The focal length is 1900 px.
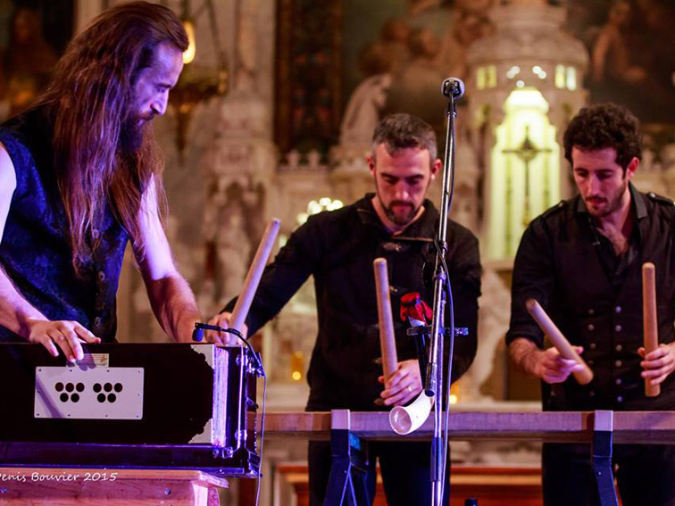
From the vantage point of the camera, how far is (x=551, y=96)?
414 inches

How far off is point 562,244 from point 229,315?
1.29m

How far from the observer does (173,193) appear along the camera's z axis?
11.4 metres

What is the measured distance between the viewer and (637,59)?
432 inches

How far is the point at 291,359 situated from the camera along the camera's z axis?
1095cm

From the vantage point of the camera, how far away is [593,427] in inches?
189

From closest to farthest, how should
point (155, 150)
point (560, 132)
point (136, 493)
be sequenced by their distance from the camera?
point (136, 493) < point (155, 150) < point (560, 132)

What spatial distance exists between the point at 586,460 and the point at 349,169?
5.57 m

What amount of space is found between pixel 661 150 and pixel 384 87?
66.5 inches

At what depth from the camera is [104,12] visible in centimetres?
473

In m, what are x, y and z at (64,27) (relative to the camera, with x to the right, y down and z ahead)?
(-1.74, -1.44, 12.09)

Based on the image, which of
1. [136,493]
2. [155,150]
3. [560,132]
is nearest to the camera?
[136,493]

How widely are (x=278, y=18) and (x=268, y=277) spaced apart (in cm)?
548

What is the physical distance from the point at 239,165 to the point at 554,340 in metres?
6.03

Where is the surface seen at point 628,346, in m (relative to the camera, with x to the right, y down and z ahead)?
(0.90, 0.29, 5.90)

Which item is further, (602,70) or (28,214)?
(602,70)

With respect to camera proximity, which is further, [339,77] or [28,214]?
[339,77]

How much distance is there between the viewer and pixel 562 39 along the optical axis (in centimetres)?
1081

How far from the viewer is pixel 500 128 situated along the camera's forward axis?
35.6 feet

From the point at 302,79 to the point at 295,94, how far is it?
3.7 inches

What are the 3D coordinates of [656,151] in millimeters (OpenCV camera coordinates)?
(1816, -579, 10786)

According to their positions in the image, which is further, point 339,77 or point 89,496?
point 339,77

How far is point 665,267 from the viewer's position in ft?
19.8
